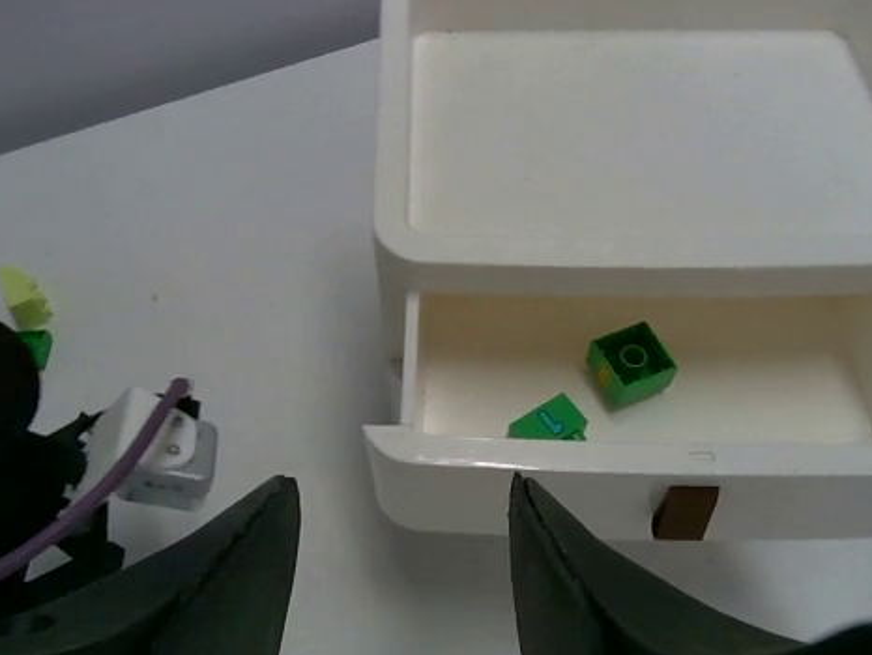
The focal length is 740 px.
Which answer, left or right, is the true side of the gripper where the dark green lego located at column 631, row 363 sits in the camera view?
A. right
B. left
A
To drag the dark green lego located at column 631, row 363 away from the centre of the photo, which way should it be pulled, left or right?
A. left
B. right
B
